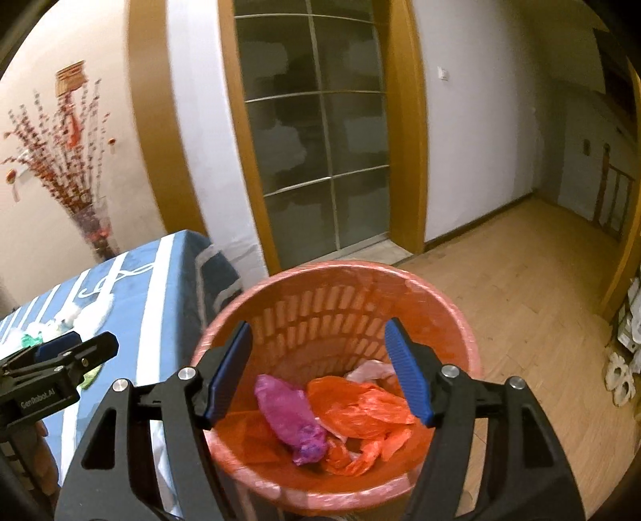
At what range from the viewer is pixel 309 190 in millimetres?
1368

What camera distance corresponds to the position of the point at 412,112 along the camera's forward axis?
1.139 m

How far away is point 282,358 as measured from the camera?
34.3 cm

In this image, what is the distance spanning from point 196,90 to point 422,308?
3.133 ft

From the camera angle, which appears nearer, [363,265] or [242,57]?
[363,265]

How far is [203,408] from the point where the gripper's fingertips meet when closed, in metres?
0.079

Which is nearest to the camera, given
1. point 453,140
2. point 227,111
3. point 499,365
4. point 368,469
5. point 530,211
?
point 368,469

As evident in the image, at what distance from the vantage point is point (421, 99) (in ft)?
3.453

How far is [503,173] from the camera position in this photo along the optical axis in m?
1.775

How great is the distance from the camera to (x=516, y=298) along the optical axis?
1117 millimetres

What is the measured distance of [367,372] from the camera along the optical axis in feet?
1.167

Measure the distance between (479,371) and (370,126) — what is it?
149.1 cm

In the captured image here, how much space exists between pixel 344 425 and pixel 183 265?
363 mm

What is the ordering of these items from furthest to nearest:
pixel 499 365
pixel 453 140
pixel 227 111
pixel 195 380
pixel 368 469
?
pixel 453 140 > pixel 499 365 > pixel 227 111 > pixel 368 469 > pixel 195 380

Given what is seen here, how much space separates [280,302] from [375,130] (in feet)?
4.616

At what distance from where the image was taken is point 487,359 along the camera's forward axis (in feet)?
2.844

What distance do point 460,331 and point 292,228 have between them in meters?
1.290

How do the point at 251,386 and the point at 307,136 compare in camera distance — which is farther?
the point at 307,136

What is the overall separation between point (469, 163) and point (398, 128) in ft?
2.152

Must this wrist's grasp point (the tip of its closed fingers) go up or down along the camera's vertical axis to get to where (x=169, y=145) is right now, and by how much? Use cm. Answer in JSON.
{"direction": "up", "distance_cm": 44.8}

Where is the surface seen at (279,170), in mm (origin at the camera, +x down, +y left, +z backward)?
(-477, 217, -1236)

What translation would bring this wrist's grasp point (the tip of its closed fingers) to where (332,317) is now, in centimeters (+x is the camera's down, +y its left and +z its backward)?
(4.6, -1.6, -22.8)

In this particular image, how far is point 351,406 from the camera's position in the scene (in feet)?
1.025

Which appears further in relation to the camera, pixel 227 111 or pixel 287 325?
pixel 227 111

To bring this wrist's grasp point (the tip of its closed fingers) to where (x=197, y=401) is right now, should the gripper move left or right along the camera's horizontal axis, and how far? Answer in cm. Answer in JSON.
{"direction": "left", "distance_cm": 4.1}

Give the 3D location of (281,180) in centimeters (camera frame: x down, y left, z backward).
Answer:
(-42.7, 21.1, -126.6)

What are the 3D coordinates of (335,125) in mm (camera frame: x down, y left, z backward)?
(-758, -82, -1243)
